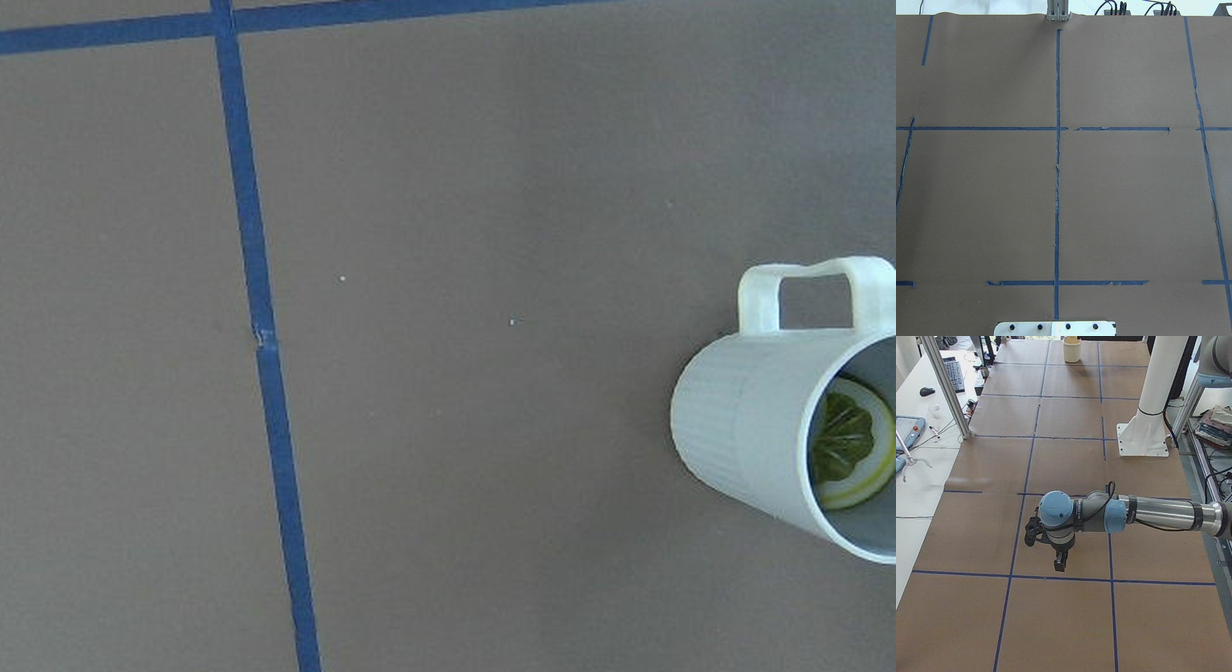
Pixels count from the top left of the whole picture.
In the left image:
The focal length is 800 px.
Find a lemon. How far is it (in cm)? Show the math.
Location: (848, 445)
Endpoints: (853, 379), (853, 508)
Span in the image = 508 - 379 = 129 px
Physical span ~ 5.4 cm
Depth = focal length * physical span / span in the image = 800 * 5.4 / 129 = 33.5 cm
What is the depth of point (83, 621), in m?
0.34
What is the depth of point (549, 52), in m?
0.34
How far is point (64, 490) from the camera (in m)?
0.34
